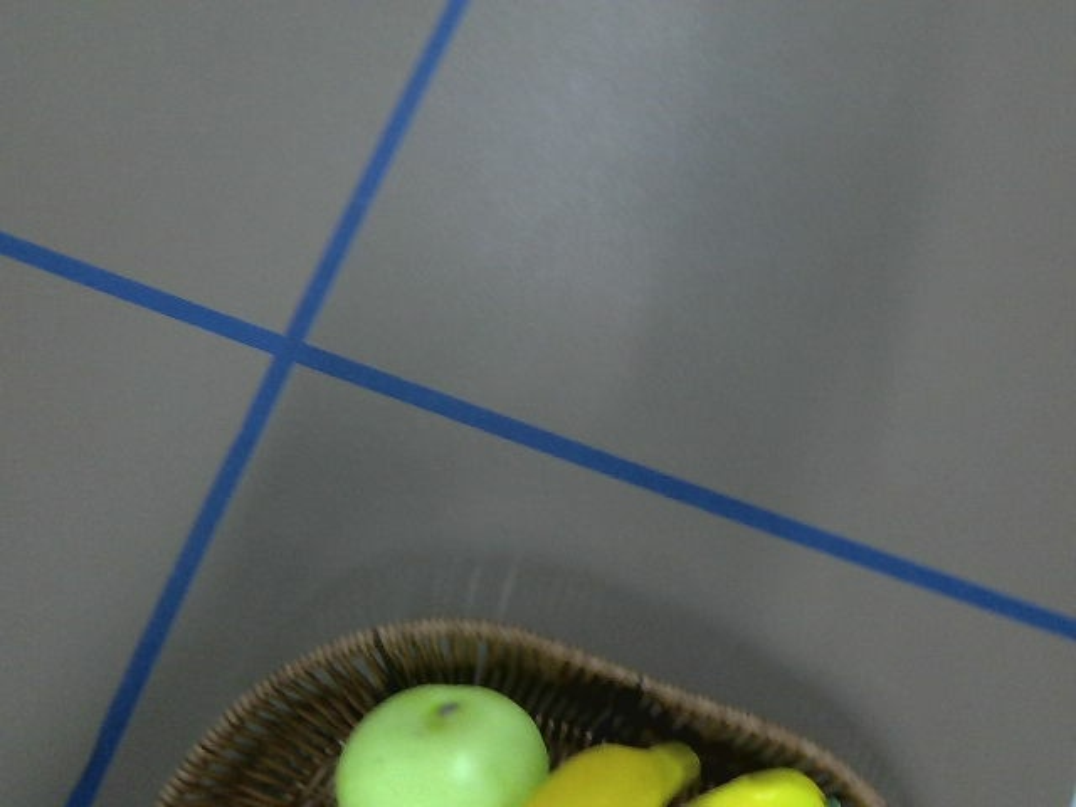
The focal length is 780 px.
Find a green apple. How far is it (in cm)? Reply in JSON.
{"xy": [439, 743], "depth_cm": 26.9}
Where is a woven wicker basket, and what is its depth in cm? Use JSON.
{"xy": [271, 752], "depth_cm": 30.6}
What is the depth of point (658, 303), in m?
0.367
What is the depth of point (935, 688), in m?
0.344
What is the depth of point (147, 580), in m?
0.337
